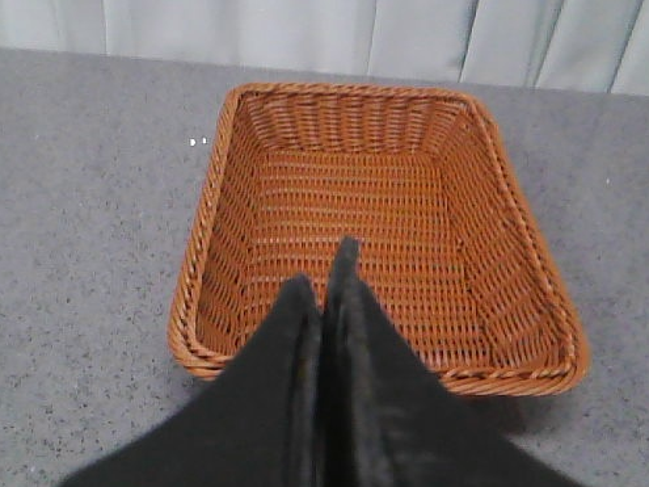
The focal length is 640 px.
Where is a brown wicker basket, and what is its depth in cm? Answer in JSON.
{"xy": [399, 168], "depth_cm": 60.9}
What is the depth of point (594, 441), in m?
0.403
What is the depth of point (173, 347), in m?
0.354
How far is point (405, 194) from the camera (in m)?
0.574
